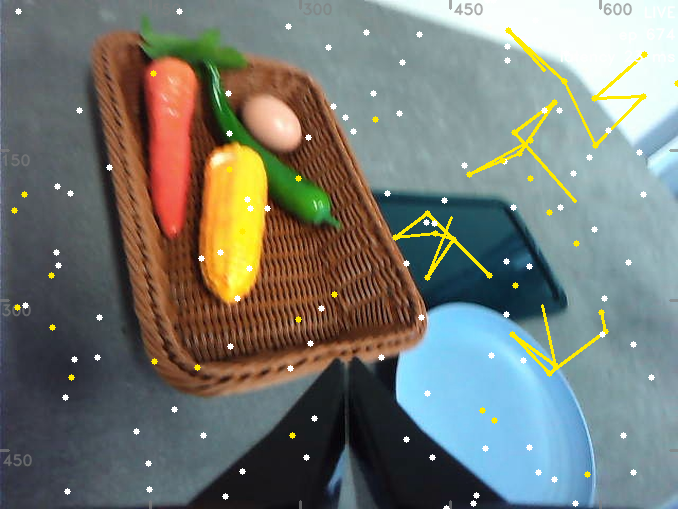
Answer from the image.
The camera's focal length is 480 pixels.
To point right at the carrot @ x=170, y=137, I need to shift 13.1 centimetres left and 2.7 centimetres up.
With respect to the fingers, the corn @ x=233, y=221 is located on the left.
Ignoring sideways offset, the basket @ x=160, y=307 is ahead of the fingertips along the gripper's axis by 13.4 centimetres.
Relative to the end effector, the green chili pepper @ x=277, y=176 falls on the left.
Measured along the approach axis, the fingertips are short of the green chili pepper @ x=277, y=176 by 29.3 centimetres.
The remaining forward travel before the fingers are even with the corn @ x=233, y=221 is 21.0 centimetres.
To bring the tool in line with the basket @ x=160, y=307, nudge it left.
